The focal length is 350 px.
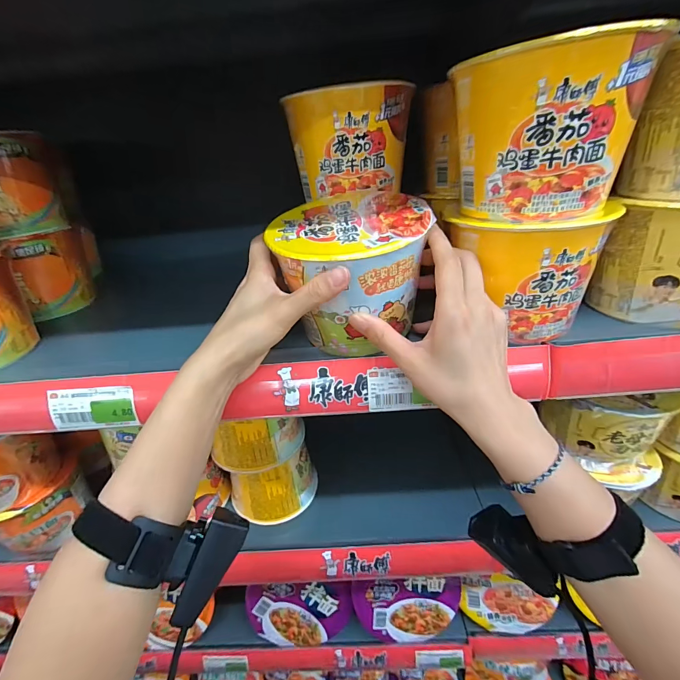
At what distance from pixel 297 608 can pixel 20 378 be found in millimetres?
546

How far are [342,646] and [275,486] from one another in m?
0.355

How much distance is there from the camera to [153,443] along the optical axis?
22.4 cm

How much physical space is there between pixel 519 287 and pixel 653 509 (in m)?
0.419

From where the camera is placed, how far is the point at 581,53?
20.0 centimetres

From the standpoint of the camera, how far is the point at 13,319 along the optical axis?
13.27 inches

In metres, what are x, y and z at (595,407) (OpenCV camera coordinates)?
(0.256, 0.068, 0.362)

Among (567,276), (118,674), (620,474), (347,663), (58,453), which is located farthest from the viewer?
(347,663)

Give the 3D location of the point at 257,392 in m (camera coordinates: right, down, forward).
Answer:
(-0.073, 0.046, 0.306)

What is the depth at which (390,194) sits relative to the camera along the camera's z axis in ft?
1.024

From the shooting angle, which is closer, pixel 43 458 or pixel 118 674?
pixel 118 674

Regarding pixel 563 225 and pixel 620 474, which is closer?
pixel 563 225

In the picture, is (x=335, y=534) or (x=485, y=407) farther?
(x=335, y=534)

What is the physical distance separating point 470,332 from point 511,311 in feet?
0.225

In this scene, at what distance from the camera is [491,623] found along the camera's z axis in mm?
596

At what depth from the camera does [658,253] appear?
0.286 metres

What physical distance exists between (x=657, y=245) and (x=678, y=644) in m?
0.271

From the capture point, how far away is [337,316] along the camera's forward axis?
28.0cm

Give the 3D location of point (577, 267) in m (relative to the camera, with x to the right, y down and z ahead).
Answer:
(0.179, -0.055, 0.269)

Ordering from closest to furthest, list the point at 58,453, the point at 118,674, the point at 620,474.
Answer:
1. the point at 118,674
2. the point at 620,474
3. the point at 58,453

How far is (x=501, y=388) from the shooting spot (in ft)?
0.846

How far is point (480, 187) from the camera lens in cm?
27.0

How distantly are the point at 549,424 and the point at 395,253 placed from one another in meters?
0.324
